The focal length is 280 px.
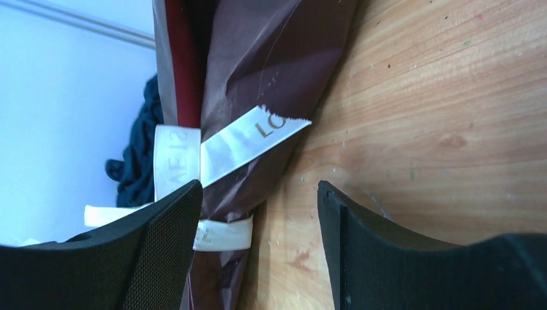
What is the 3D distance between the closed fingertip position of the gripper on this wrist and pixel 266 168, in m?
0.023

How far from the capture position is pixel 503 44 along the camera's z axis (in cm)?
9.7

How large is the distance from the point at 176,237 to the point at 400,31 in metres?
0.138

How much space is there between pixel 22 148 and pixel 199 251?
2.073ft

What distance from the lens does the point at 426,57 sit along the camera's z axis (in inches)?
4.74

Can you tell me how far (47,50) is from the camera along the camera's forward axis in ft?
2.102

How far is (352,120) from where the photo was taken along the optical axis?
0.152m

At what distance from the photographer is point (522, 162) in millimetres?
89

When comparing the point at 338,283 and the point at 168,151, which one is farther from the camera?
the point at 168,151

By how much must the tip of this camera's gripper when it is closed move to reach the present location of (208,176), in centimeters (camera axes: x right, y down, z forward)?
(-3.1, -0.6, 1.3)

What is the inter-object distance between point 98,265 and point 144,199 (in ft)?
1.821

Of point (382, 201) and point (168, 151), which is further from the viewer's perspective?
point (168, 151)

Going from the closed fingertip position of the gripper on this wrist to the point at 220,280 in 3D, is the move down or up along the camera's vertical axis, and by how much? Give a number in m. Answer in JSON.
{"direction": "down", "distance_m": 0.071}

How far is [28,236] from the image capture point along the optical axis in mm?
570

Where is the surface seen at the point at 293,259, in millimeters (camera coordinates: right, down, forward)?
(14, 69, 180)

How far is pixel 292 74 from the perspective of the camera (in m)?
0.142

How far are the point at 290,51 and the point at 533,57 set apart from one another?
0.298ft

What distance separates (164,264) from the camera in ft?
0.321

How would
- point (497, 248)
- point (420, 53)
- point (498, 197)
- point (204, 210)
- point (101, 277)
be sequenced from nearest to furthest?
point (497, 248) → point (101, 277) → point (498, 197) → point (420, 53) → point (204, 210)

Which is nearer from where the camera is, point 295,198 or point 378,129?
point 378,129

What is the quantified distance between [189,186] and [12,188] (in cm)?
66.3

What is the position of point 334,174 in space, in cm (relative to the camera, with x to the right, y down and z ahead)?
(3.6, 1.2, 15.9)

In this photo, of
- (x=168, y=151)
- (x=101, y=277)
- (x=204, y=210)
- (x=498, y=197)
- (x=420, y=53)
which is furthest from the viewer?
(x=204, y=210)

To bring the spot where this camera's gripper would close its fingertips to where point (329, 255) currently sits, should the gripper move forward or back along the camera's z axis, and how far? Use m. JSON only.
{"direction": "back", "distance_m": 0.027}

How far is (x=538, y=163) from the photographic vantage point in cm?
8.6

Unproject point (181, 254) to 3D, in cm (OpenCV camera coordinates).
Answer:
(-3.7, 4.2, 11.5)

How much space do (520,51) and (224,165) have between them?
13.5cm
